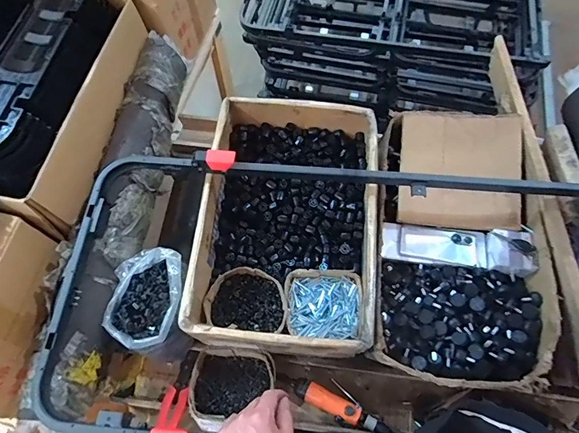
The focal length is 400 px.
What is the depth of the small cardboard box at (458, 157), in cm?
87.8
